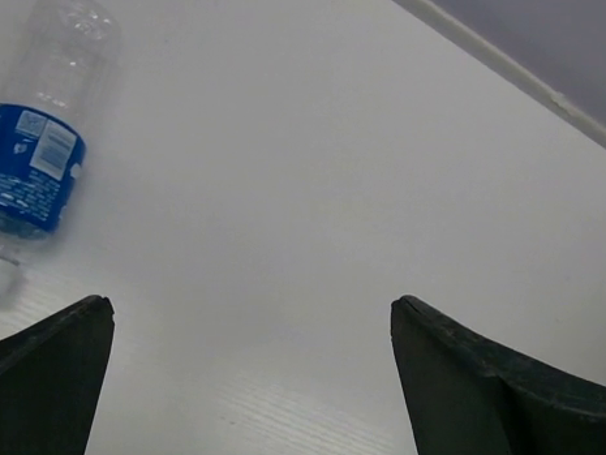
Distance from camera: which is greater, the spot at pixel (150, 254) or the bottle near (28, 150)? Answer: spot at pixel (150, 254)
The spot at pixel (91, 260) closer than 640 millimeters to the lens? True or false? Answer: True.
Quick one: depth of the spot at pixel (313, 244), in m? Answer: 0.431
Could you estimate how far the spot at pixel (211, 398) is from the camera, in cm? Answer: 35.9
